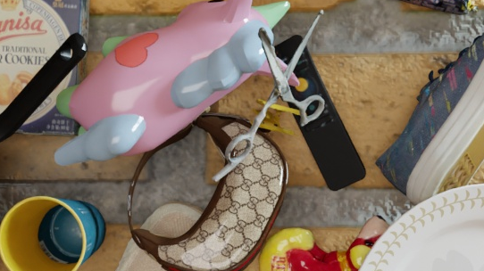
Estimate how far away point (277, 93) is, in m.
0.70
